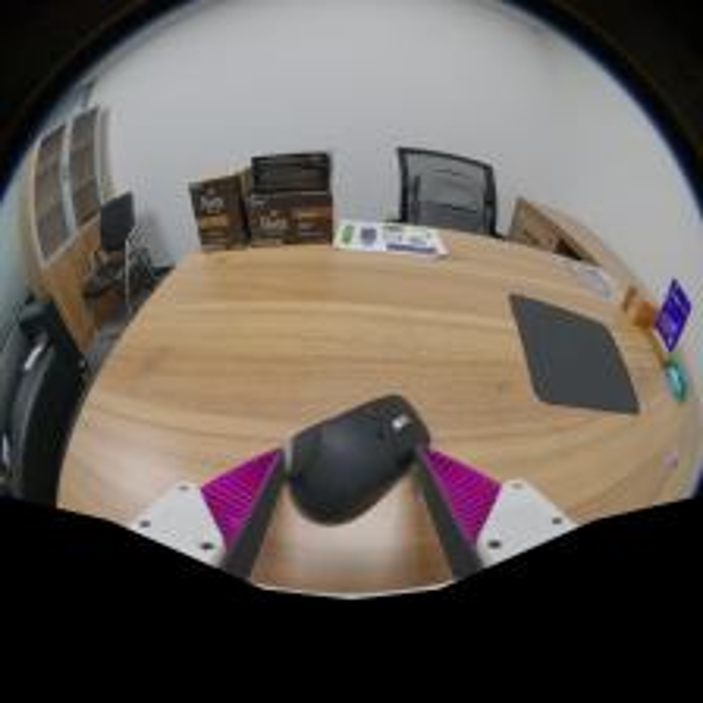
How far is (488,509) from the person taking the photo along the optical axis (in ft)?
0.28

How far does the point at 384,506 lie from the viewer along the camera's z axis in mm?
182

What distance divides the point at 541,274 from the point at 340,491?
545 mm

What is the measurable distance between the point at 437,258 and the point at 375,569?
450mm

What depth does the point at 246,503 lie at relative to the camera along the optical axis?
0.314 ft

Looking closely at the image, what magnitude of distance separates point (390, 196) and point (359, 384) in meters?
1.54

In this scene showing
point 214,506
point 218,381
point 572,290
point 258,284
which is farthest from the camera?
point 572,290

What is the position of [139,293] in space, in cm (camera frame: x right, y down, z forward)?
(-167.1, -44.8, 163.8)

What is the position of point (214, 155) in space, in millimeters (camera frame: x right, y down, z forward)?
(-849, -1209, 1205)

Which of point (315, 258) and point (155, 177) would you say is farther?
point (155, 177)

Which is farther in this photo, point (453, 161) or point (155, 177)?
point (155, 177)

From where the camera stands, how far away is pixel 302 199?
1.295 feet

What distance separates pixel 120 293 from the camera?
1617mm

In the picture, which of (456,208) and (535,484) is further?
(456,208)

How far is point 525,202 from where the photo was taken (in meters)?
1.01

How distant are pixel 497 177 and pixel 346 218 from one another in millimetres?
1011

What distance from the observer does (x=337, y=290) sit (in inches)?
14.33

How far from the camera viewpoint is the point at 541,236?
0.94 metres

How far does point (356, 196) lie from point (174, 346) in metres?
1.51

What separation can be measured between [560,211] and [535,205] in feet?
1.10

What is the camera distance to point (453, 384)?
0.861ft

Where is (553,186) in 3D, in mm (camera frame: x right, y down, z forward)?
(1354, -1096, 1177)

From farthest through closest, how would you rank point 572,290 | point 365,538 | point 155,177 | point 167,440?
point 155,177 → point 572,290 → point 167,440 → point 365,538
